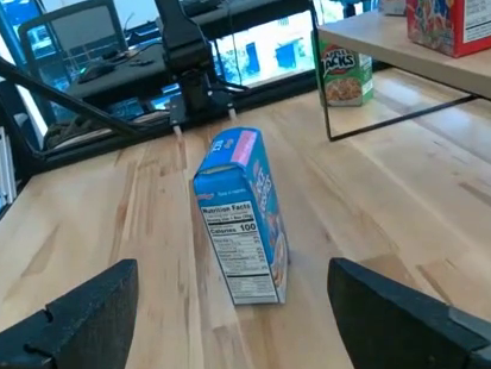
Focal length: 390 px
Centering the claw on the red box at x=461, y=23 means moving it 6 inches right and 3 inches up.
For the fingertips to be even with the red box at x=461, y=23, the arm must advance 6 inches.
